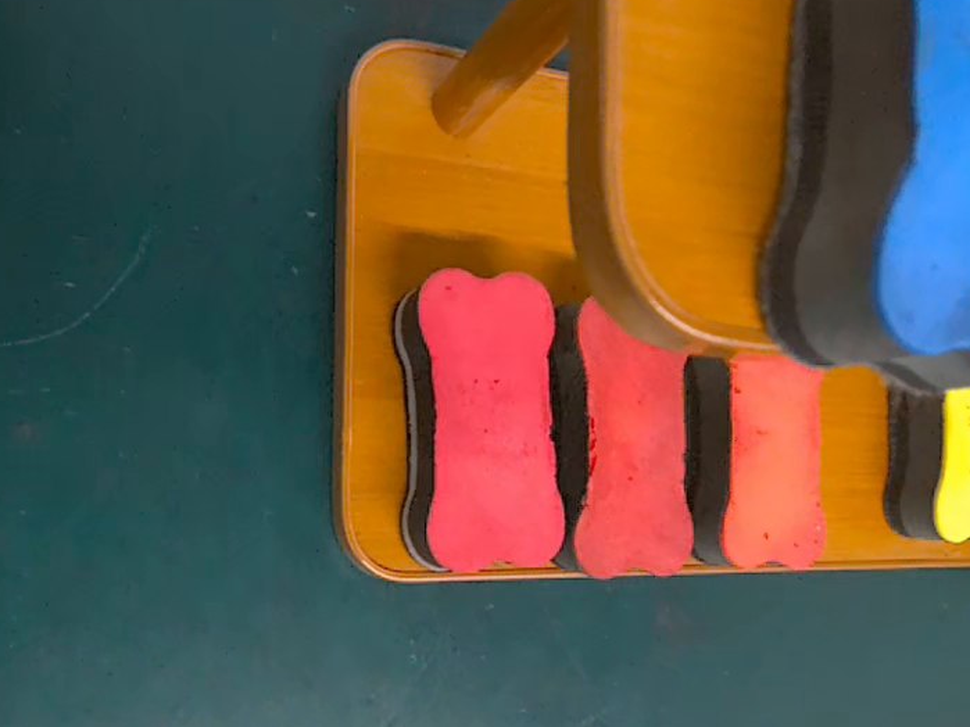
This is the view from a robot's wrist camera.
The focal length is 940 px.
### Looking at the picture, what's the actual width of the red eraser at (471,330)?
Roughly 36 mm.

